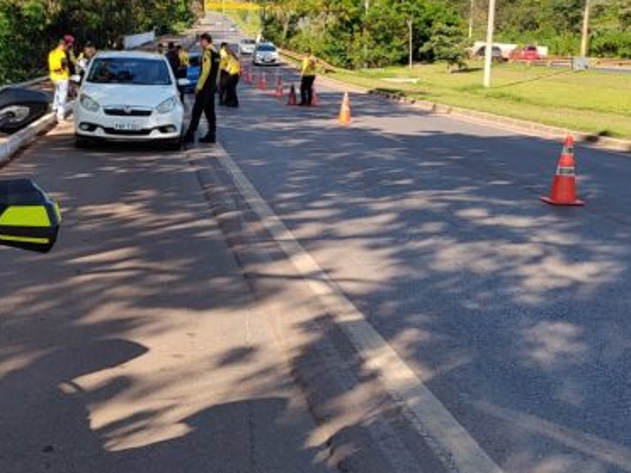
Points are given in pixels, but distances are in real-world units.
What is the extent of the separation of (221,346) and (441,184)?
7.53 m

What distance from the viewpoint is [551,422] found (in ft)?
15.9

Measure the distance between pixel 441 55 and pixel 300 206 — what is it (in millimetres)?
59774

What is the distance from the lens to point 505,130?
23412mm

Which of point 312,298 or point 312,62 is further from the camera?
point 312,62

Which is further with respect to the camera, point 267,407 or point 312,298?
point 312,298

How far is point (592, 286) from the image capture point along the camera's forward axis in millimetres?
7595

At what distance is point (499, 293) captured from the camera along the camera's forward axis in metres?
7.28

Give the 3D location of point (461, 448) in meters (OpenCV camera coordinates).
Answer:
(0.64, 0.94, 4.45)

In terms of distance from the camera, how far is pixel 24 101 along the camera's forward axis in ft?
8.38

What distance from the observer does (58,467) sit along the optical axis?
4046 mm

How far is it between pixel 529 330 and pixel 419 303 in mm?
874

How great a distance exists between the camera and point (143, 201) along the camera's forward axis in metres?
11.0

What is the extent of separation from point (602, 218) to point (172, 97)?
8162 millimetres

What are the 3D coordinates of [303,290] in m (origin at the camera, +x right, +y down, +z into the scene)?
(-0.10, 0.39, 7.23)

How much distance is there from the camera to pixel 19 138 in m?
15.2

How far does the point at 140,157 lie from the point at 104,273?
8.32 metres

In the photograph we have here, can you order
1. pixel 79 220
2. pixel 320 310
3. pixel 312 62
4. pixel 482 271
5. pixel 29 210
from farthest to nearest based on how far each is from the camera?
1. pixel 312 62
2. pixel 79 220
3. pixel 482 271
4. pixel 320 310
5. pixel 29 210

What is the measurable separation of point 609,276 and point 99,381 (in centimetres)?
451

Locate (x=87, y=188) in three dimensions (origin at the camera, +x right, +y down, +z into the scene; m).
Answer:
(-2.81, -0.60, 11.79)

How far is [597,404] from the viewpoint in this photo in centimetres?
512

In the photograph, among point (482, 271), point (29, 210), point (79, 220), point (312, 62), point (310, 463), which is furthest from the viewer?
point (312, 62)

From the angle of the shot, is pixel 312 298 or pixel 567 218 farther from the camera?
pixel 567 218
